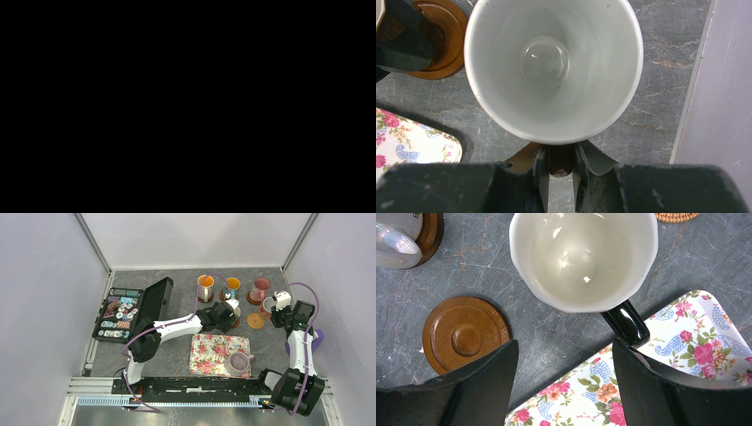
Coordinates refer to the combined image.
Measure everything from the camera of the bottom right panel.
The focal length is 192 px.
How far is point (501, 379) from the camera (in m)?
0.110
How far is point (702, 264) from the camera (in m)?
0.220
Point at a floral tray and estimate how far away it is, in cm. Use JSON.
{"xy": [686, 346], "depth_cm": 22.4}
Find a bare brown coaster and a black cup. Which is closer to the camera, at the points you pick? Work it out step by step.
Bare brown coaster: pixel (464, 334), depth ≈ 23.5 cm
Black cup: pixel (584, 257), depth ≈ 21.1 cm
Compare the depths: 21.1 < 23.5
Closer: black cup
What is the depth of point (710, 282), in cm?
22.1
